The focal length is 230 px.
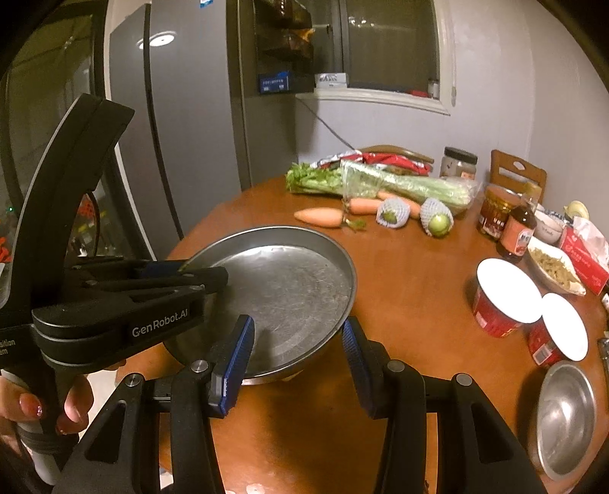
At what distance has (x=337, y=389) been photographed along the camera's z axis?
18.4 cm

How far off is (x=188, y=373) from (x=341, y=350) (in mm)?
175

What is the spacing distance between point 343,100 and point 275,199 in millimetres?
1046

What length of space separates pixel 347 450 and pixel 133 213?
5.660ft

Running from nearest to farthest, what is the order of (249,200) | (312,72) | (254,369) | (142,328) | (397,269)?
(142,328), (254,369), (397,269), (249,200), (312,72)

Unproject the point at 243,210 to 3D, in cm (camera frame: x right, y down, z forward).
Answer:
(-11.8, -10.2, 46.8)

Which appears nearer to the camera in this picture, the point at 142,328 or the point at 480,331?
the point at 142,328

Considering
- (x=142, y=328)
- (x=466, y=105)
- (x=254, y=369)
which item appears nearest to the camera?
(x=142, y=328)

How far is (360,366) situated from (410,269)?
26.5cm

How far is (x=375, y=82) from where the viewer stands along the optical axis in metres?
1.022

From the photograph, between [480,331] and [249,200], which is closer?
[480,331]

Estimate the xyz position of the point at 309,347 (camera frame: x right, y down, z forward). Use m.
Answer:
(0.005, 0.050, 0.128)

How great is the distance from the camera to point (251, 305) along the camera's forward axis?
16.1cm

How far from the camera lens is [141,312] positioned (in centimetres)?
6.8

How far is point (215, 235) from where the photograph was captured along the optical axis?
1.288ft

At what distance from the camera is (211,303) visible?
0.168 metres

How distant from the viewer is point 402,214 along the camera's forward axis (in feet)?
1.214

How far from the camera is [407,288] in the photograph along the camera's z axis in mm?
278

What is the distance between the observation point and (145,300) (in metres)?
0.081

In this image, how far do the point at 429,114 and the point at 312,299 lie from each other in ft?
4.607

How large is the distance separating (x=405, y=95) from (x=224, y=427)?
149.9cm

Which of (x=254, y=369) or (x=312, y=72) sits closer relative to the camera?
(x=254, y=369)

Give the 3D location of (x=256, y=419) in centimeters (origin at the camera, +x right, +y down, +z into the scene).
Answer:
(-3.8, 13.5, 16.2)
